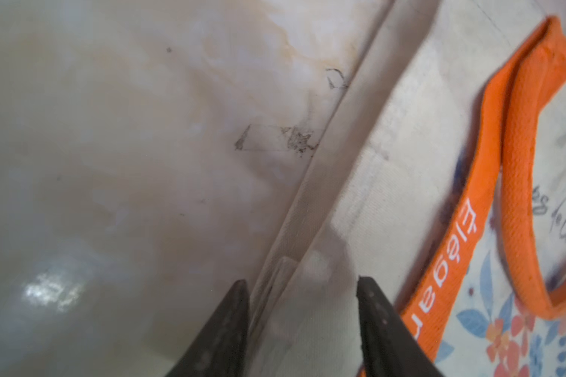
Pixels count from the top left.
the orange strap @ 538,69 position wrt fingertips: 0.139 m to the right, then 0.062 m up, then 0.089 m forward
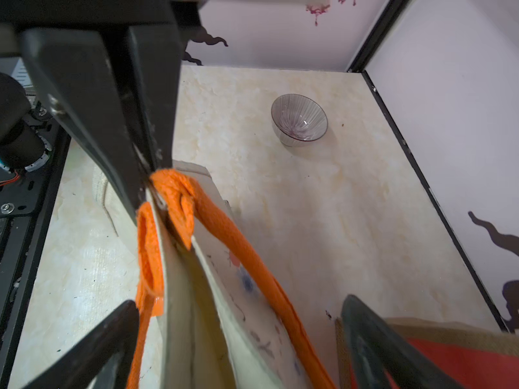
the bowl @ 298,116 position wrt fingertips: 0.120 m to the right, then 0.005 m up, then 0.418 m forward
